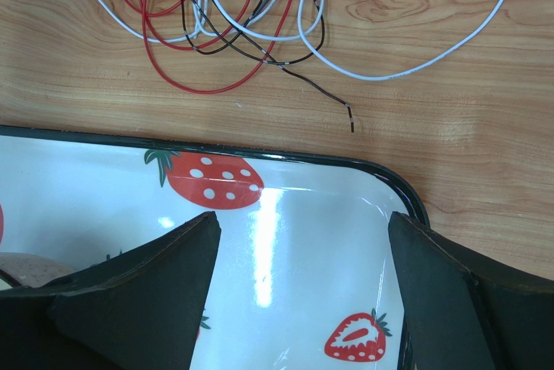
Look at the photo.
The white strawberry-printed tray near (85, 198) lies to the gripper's left.
